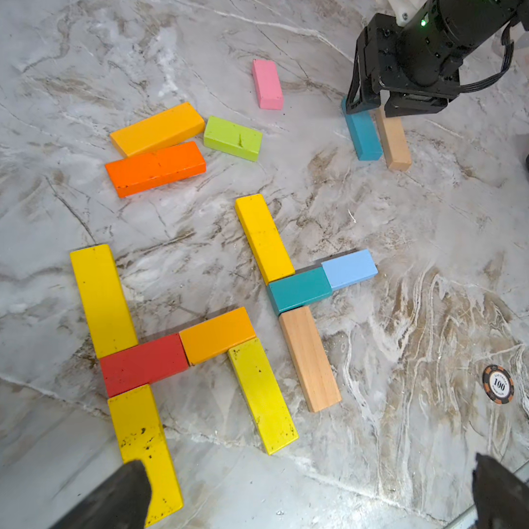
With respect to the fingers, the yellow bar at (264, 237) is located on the left.
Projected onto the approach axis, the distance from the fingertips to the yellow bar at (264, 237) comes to 25.4 centimetres.
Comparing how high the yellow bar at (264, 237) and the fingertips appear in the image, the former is higher.
